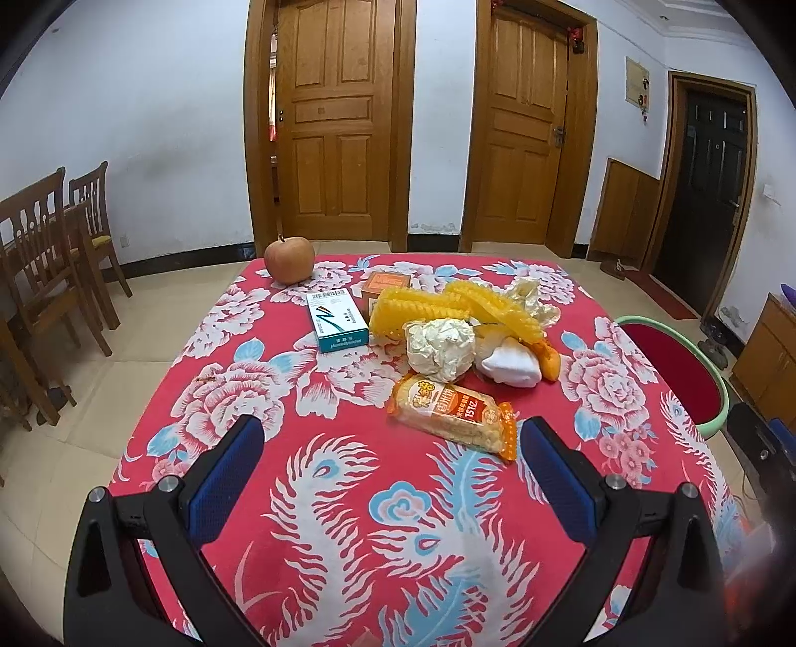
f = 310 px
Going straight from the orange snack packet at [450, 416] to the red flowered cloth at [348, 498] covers 9 centimeters.
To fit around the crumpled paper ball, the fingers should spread 5 centimeters.
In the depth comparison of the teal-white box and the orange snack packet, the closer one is the orange snack packet.
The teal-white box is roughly 5 centimeters across.
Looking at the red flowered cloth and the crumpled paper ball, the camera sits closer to the red flowered cloth.
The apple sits 37 centimeters from the camera.
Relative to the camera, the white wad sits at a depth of 23 centimeters.
